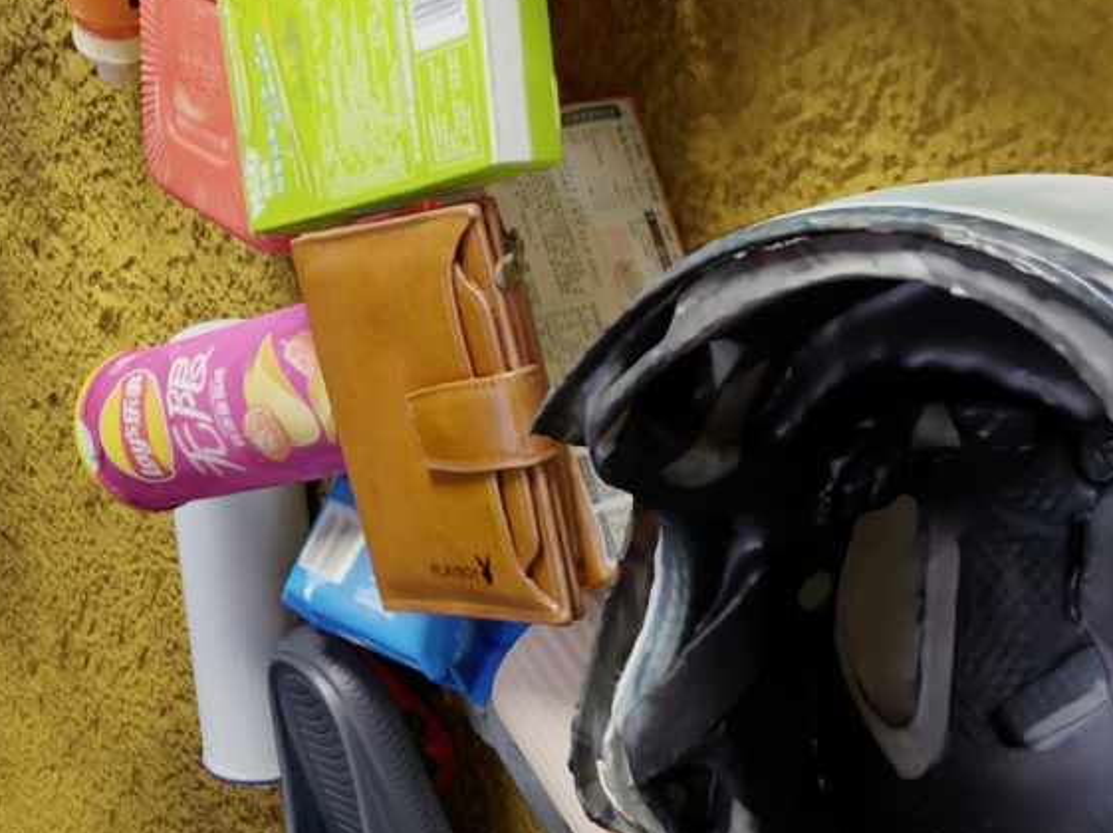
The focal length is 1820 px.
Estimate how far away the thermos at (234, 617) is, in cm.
88.6
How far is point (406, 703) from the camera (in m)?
0.828
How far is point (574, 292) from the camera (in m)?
0.575
